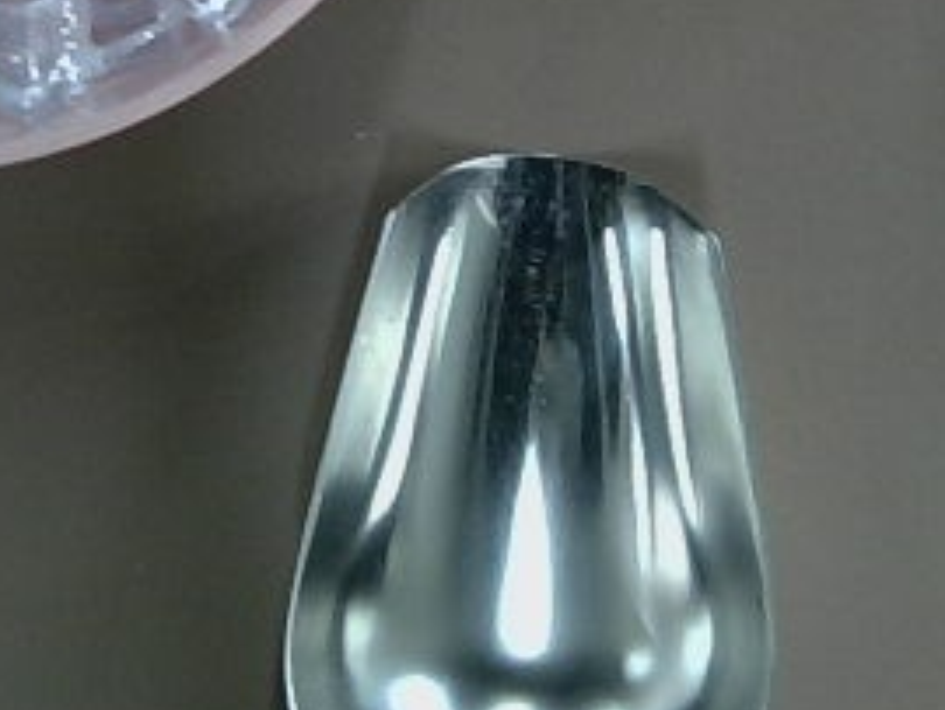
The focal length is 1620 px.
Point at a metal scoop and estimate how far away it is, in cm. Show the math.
Position in the image: (526, 645)
Edges: (303, 548), (769, 625)
Size in the image = √((769 − 303)² + (625 − 548)²) = 472 px
Real size ≈ 9.6 cm
Distance = focal length × real size / size in the image = 1620 × 9.6 / 472 = 32.9 cm
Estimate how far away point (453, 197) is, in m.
0.339
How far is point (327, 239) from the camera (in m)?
0.354
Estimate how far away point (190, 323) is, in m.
0.353
